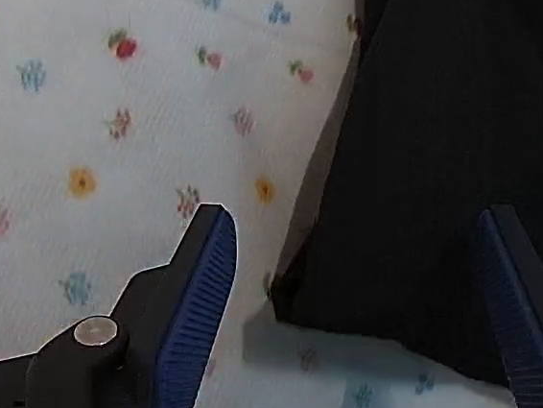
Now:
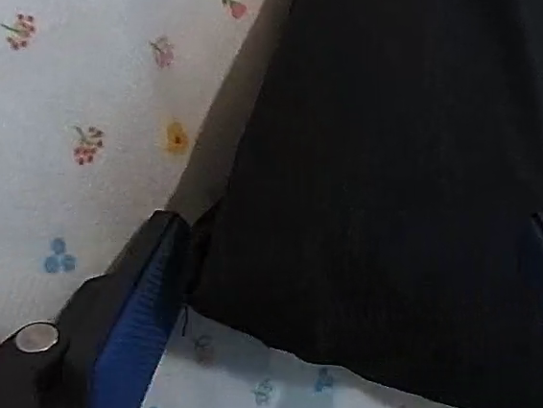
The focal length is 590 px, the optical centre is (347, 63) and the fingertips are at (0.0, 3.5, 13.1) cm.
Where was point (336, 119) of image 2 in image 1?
[402, 157]
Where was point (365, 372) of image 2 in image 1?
[469, 372]
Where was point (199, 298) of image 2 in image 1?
[295, 314]
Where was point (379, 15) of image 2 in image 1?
[433, 59]
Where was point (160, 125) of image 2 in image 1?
[248, 180]
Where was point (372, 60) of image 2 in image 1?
[432, 100]
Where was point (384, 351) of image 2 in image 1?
[475, 352]
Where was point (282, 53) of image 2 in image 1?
[352, 104]
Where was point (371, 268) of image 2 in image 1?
[448, 282]
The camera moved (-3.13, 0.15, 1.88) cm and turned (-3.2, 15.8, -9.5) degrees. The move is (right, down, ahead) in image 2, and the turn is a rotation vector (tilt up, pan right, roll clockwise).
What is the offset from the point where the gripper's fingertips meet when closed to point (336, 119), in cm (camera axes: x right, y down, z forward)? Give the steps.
Same point in image 1: (402, 157)
Lens distortion: small
Without the rotation = (402, 157) rotated by (3.2, -15.8, 9.5) degrees = (225, 119)
Parallax in x = 225 − 336 = -111 px
Pixels from centre = 225 − 347 = -122 px
Depth = (focal length × move right − pixels from centre × move ahead) ÷ parallax = (590 × (-3.13) − (-122) × 1.88) ÷ (-111) = (-1846.7 − (-229.36)) ÷ (-111) = -1617.34 ÷ (-111) = 14.6 cm
Right of the camera = (x − centre x) × depth ÷ focal length = (336 − 347) × 14.6 ÷ 590 = -0.3 cm
Down from the camera = (y − centre y) × depth ÷ focal length = (119 − 63) × 14.6 ÷ 590 = 1.4 cm
From the fingertips = (right, down, depth) − fingertips = (-0.3, 1.4, 14.6) − (0.0, 3.5, 13.1) = (-0.3, -2.1, 1.5) cm
Would closing now pinch that exact spot? no
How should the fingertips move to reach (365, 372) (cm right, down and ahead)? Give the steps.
Same point in image 1: (469, 372)
Lens distortion: significant, but it mostly cancels in the depth
Without the rotation = (469, 372) rotated by (3.2, -15.8, 9.5) degrees = (256, 331)
Parallax in x = 256 − 365 = -109 px
Pixels from centre = 256 − 347 = -91 px
Depth = (focal length × move right − pixels from centre × move ahead) ÷ parallax = (590 × (-3.13) − (-91) × 1.88) ÷ (-109) = (-1846.7 − (-171.08)) ÷ (-109) = -1675.62 ÷ (-109) = 15.4 cm
Right of the camera ≈ 0.5 cm
Down from the camera ≈ 8.9 cm
From the fingertips = (right, down, depth) − fingertips = (0.5, 8.9, 15.4) − (0.0, 3.5, 13.1) = (0.5, 5.4, 2.3) cm
Would closing now pinch that exact spot? no
